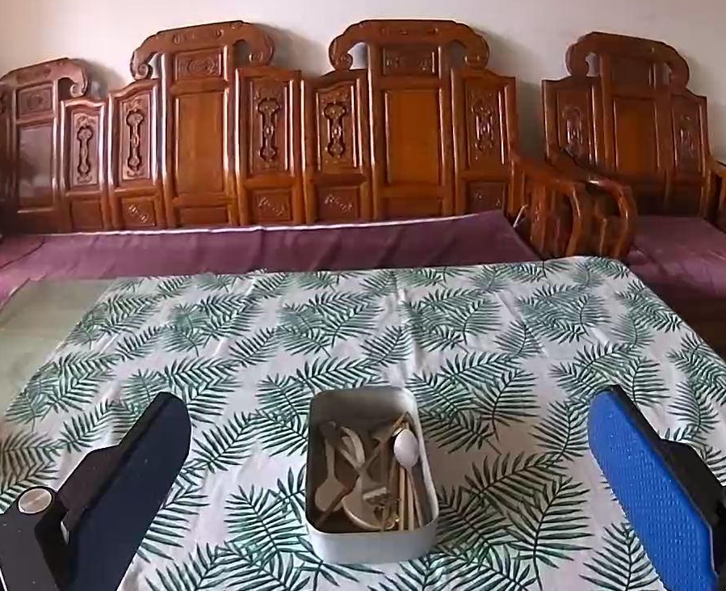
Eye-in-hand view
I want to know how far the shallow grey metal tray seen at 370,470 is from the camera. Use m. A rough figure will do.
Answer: Its depth is about 0.52 m.
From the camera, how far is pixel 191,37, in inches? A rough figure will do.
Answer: 56 in from the camera.
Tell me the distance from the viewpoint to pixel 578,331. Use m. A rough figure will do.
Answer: That's 0.76 m.
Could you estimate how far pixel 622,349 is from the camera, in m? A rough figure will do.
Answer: It's about 0.71 m away.
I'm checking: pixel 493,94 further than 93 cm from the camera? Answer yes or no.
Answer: yes
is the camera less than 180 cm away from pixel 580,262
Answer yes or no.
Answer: yes
